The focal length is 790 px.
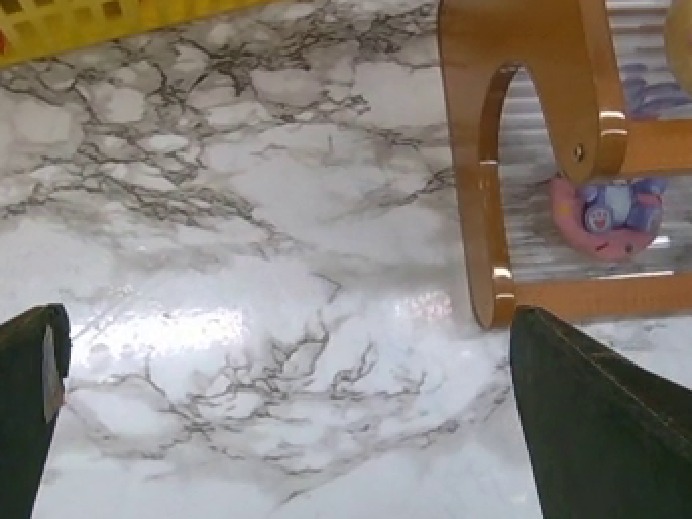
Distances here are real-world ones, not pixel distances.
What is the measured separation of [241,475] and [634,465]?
0.335 m

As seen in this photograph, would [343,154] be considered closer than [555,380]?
No

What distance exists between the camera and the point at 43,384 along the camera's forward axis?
137 millimetres

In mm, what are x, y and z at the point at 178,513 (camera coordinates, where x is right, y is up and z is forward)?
(-84, -127, 398)

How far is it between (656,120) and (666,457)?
235 mm

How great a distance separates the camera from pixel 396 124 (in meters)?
0.450

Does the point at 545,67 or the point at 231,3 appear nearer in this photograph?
the point at 545,67

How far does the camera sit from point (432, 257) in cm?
43.8

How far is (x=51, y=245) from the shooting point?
0.413 meters

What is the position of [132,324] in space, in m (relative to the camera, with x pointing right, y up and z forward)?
(-0.112, -0.034, 0.412)

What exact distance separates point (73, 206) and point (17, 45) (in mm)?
88

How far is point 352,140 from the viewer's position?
445 mm

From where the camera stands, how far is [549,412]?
0.126 metres

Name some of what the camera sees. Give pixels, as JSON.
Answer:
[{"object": "shelf", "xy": [537, 95]}]

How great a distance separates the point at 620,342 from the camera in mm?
444

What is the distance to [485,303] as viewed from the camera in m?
0.415

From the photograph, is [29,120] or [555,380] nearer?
[555,380]

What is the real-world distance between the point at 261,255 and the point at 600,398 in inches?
13.10
